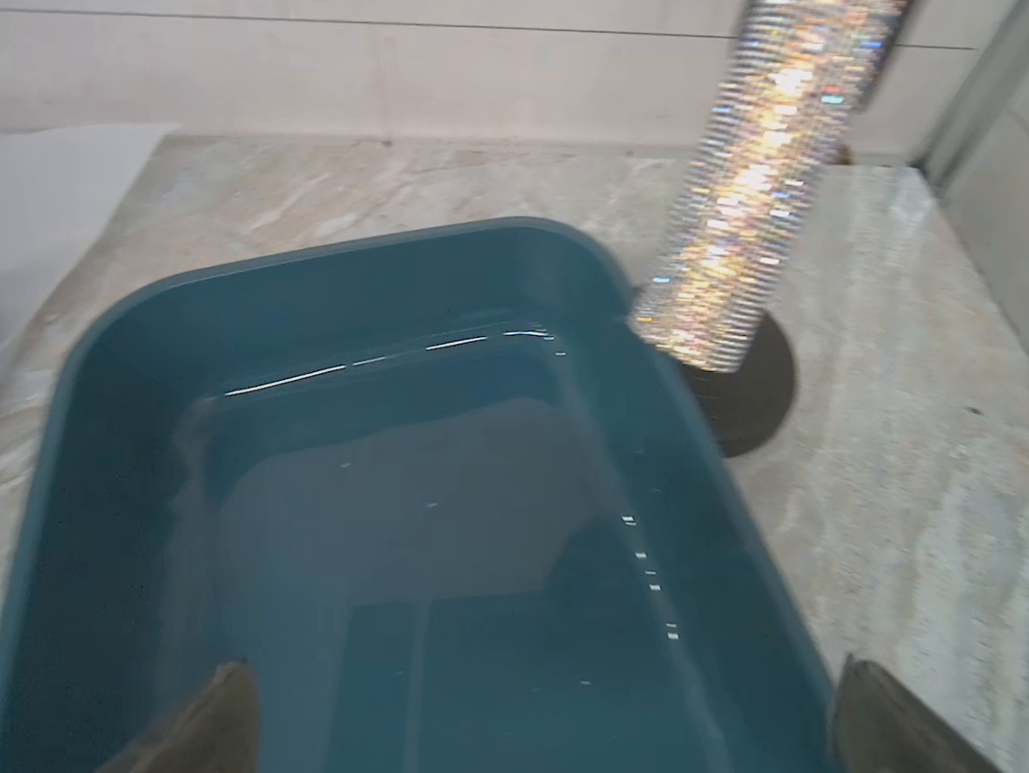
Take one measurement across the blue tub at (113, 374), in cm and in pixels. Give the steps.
True span ~ 26.3 cm
Opposite edges: (22, 530), (756, 530)
Span in pixels = 756 - 22 = 734 px
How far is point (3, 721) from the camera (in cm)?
17.6
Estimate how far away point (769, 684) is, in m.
0.21
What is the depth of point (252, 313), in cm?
30.0
